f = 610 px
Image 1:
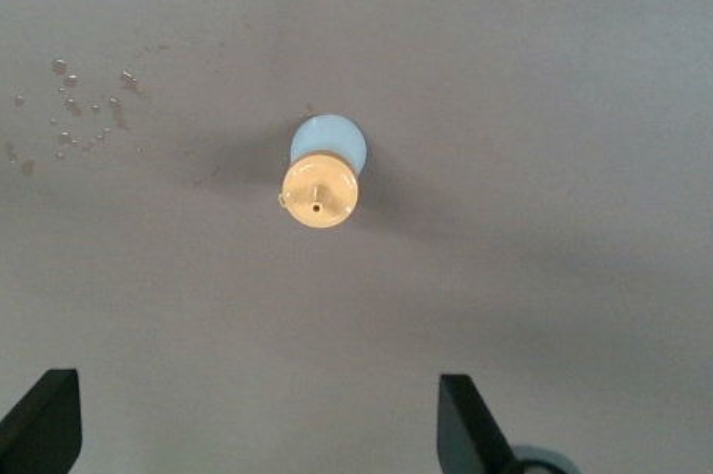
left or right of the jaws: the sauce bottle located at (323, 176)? That's right.
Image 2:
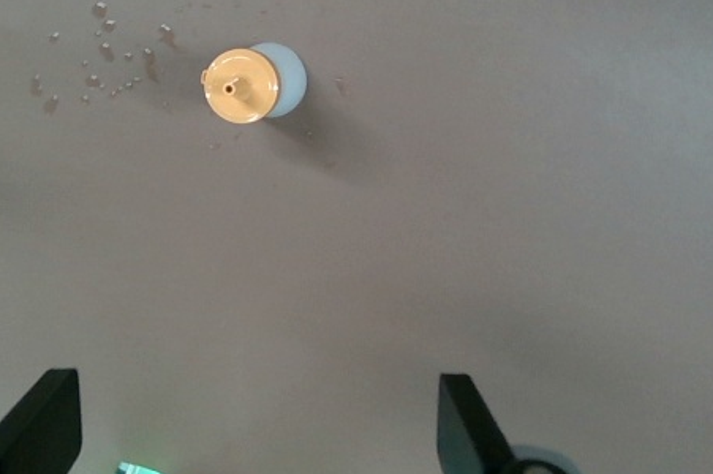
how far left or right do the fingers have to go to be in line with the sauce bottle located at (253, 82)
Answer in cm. 2.2 cm to the left to line up with the sauce bottle located at (253, 82).
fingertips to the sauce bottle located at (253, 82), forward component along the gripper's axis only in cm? About 28.2 cm, forward only.
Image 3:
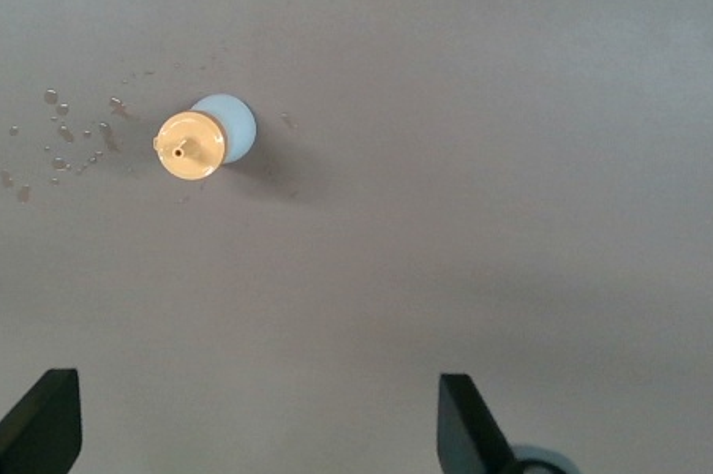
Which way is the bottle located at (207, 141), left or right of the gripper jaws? Confirmed: left.
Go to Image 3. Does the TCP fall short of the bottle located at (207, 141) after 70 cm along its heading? No.
